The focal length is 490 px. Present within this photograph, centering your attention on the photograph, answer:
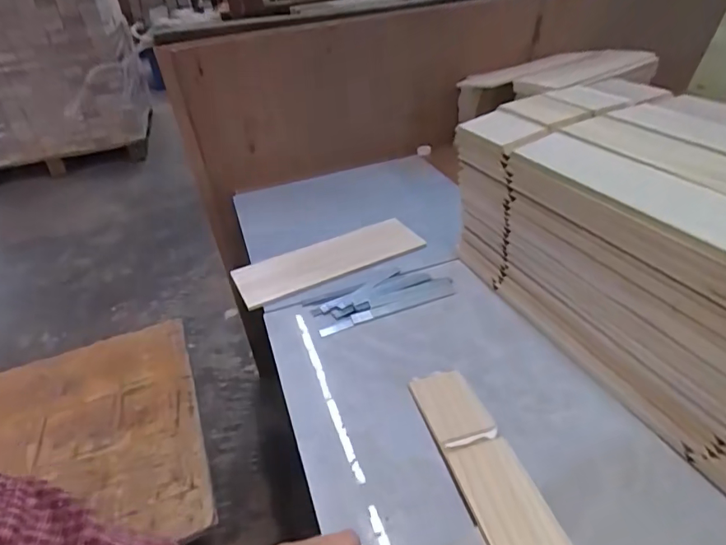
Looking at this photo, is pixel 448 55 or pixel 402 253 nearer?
pixel 402 253

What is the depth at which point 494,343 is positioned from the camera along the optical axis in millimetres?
566

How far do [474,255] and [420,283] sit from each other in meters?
0.09

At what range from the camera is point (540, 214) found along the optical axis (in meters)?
0.51

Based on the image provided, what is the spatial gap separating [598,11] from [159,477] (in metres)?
1.20

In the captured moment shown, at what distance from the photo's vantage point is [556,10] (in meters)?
0.97

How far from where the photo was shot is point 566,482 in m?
0.42

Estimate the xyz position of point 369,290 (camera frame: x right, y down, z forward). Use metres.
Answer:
(0.008, 0.024, 0.655)

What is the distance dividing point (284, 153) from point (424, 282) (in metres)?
0.55

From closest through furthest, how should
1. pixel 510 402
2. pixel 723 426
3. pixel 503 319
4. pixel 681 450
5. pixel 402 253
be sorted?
pixel 723 426
pixel 681 450
pixel 510 402
pixel 503 319
pixel 402 253

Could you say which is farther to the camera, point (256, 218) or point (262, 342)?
point (262, 342)

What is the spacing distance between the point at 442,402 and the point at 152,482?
51.3 centimetres

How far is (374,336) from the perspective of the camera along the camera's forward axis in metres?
0.59

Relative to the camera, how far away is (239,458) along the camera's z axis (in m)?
1.28

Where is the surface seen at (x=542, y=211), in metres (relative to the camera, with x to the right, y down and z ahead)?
(0.185, -0.063, 0.502)

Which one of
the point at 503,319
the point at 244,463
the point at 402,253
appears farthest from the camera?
the point at 244,463

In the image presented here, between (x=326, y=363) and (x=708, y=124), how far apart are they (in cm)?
49.4

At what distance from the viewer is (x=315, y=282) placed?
2.258 ft

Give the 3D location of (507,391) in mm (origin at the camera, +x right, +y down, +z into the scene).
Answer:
(153, 126, 515)

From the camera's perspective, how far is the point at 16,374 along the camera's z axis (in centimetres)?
97.7

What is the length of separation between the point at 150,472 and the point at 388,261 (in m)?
0.49

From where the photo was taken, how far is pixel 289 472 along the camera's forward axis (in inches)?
47.60

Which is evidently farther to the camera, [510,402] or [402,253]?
[402,253]
